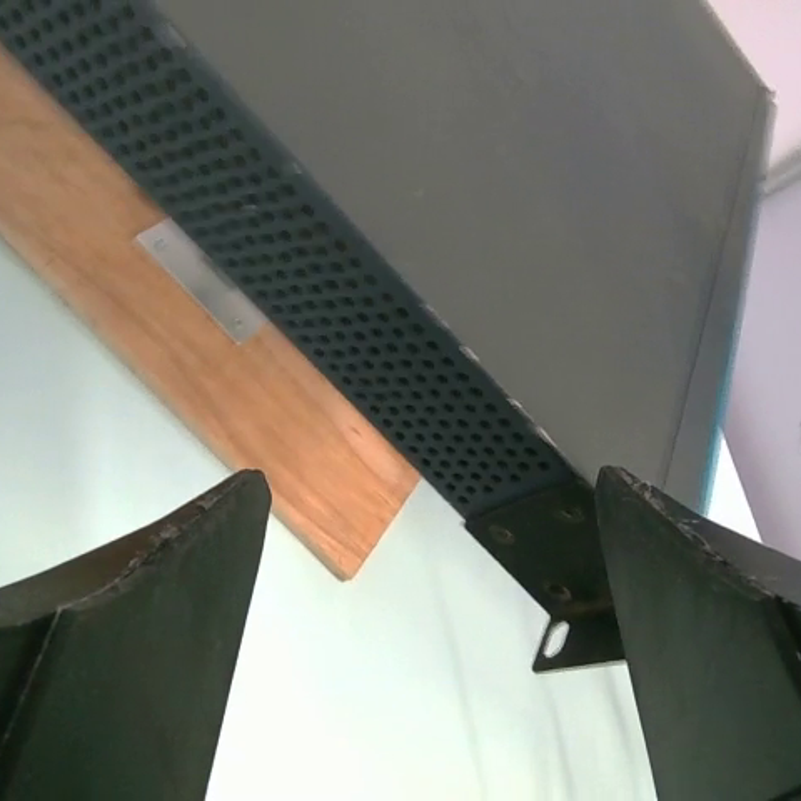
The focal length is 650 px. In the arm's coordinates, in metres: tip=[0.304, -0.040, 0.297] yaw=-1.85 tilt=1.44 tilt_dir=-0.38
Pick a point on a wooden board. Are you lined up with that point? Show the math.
Wooden board: at (7, 149)
Where the gripper would land if lowered straight down: (113, 645)
Offset right in the picture: about -0.131 m
Offset up in the picture: about 0.281 m
Picture right, in the arm's axes = (cos(yaw), sin(yaw)) = (cos(-1.85), sin(-1.85)) = (-0.276, -0.961)
Picture up, in the arm's axes = (-sin(yaw), cos(yaw)) = (0.961, -0.276)
Move = offset right * picture right + offset up * picture up = -0.131 * (-0.276, -0.961) + 0.281 * (0.961, -0.276) = (0.306, 0.048) m
New position = tip + move = (0.304, -0.040) + (0.306, 0.048) = (0.610, 0.008) m
Length of the move = sqrt(0.306^2 + 0.048^2) = 0.310 m
Lined up (within 0.02 m)? 0.310 >= 0.02, so no
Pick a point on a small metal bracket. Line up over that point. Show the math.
Small metal bracket: at (167, 242)
Where the gripper would land if lowered straight down: (113, 645)
Offset right in the picture: about -0.027 m, after correcting for the viewing angle (in raw pixels, the point is right of the landing spot)
Offset up in the picture: about 0.265 m
Picture right, in the arm's axes = (cos(yaw), sin(yaw)) = (cos(-1.85), sin(-1.85)) = (-0.276, -0.961)
Picture up, in the arm's axes = (-sin(yaw), cos(yaw)) = (0.961, -0.276)
Move = offset right * picture right + offset up * picture up = -0.027 * (-0.276, -0.961) + 0.265 * (0.961, -0.276) = (0.262, -0.047) m
New position = tip + move = (0.304, -0.040) + (0.262, -0.047) = (0.566, -0.087) m
Length of the move = sqrt(0.262^2 + (-0.047)^2) = 0.266 m
Already lined up (within 0.02 m)? 0.266 >= 0.02, so no
